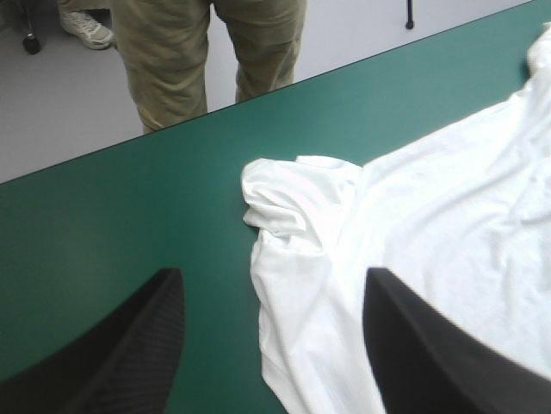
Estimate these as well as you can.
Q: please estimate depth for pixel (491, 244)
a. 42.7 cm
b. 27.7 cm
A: a
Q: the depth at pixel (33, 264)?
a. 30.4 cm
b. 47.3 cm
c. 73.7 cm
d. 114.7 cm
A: b
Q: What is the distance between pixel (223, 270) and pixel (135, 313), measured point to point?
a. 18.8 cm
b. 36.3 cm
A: b
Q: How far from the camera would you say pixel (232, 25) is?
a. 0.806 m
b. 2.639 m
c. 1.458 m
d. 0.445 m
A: a
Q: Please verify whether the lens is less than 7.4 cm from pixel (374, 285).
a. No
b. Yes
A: a
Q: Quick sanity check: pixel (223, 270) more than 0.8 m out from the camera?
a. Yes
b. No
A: b
